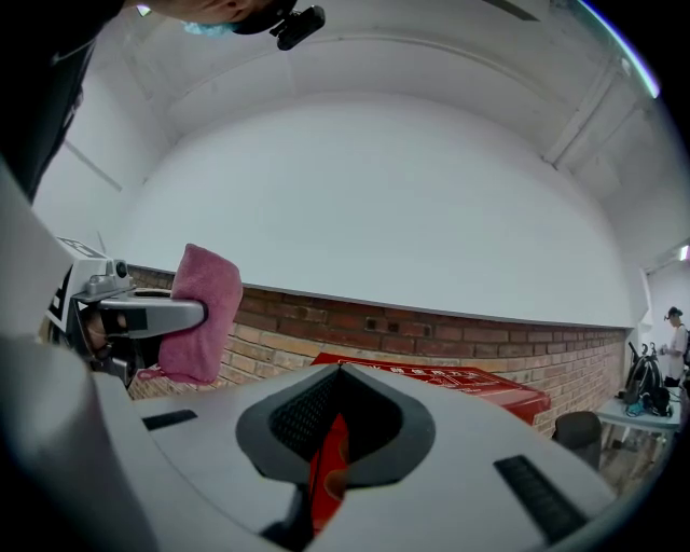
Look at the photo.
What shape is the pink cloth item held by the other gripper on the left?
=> Roughly rectangular, like a pad
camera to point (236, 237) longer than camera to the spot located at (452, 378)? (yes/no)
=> yes
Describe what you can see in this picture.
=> A fisheye view from your gripper shows its pale jaws with dark tips near a red item, another gripper holding a pink cloth item on the left, a brick-patterned surface below a large white panel, and a person standing by a table in the background on the right.
